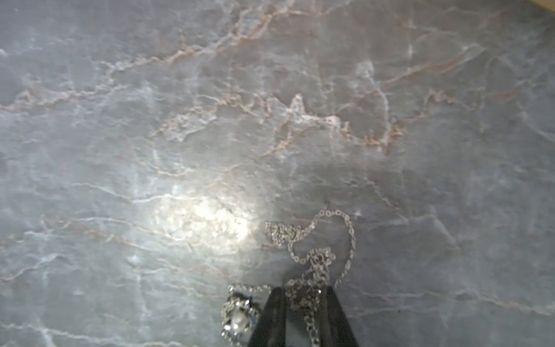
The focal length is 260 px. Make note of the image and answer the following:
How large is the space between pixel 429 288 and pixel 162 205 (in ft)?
0.336

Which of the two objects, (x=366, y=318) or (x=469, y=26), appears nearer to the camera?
(x=469, y=26)

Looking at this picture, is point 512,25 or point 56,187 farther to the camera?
point 56,187

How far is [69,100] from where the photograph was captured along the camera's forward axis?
0.337 feet

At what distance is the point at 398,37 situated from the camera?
7.9cm

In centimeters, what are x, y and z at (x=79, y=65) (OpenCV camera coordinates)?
(-7.2, -3.7, 9.9)

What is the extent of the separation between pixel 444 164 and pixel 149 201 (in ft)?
0.351

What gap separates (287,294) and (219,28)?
0.093 metres

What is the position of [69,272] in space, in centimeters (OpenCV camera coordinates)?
(-8.4, 3.7, 11.6)

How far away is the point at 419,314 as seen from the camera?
3.70 inches

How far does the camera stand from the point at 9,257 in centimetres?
12.0

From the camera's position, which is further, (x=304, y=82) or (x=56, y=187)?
(x=56, y=187)

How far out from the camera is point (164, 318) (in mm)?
112

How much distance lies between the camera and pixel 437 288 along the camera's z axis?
0.091 m

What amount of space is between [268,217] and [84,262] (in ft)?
0.257

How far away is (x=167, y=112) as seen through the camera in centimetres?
9.7

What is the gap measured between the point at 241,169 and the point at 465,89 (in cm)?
7.9

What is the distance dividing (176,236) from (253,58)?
0.068 meters

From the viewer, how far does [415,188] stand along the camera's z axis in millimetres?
86

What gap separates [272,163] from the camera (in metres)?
0.093

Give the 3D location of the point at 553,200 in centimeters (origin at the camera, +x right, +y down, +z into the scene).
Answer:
(9.2, 0.8, 7.9)
